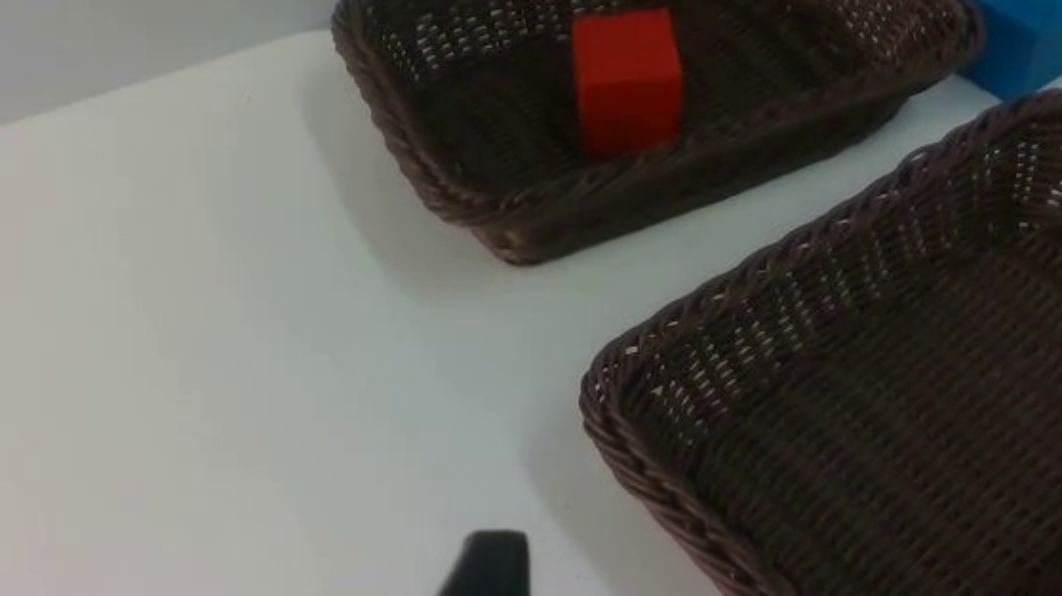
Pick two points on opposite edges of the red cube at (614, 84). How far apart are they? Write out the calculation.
Real span ≈ 5.1 cm
Opposite edges: (576, 89), (682, 76)
Span in pixels = √((682 - 576)² + (89 - 76)²) = 107 px
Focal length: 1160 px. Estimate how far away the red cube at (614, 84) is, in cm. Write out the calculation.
Depth = focal length · real span / span in pixels = 1160 · 5.1 / 107 = 55.3 cm
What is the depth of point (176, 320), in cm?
56.4
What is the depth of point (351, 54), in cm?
57.7
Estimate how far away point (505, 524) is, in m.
0.486
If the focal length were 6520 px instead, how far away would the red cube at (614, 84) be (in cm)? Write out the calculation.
Depth = focal length · real span / span in pixels = 6520 · 5.1 / 107 = 310.8 cm
